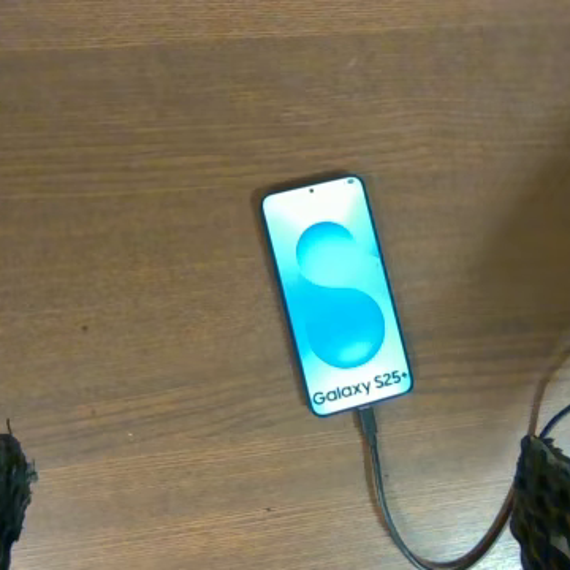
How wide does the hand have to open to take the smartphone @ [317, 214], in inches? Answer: 2.9 in
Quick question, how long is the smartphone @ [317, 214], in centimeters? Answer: 15.7 cm
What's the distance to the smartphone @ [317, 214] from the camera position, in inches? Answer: 14.1 in
